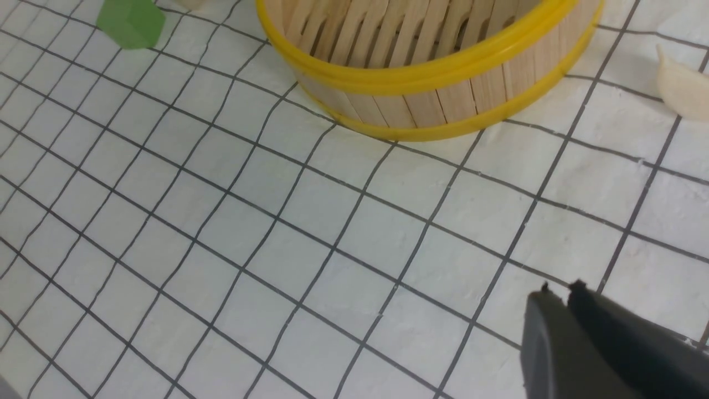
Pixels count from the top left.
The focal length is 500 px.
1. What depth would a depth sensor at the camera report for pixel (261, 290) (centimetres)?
31.6
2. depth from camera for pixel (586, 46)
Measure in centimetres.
30.2
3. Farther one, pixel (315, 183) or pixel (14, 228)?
pixel (14, 228)
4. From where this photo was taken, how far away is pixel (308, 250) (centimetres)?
31.5
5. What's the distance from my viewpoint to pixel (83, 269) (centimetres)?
37.2
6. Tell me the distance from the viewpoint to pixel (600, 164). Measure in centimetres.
27.5
